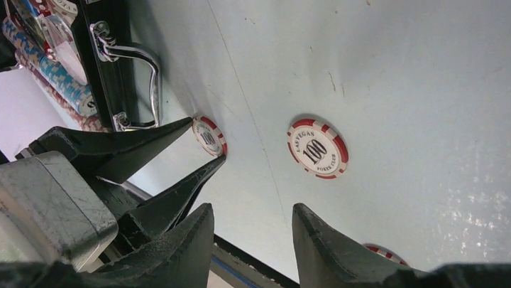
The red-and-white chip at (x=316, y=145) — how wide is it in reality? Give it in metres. Around 0.040 metres, I'd say.
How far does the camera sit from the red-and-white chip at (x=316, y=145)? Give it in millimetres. 174 millimetres or so.
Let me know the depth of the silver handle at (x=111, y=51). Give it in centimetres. Roughly 21.9 centimetres from the viewpoint.
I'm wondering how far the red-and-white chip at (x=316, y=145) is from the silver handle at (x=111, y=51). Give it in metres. I get 0.162 metres.
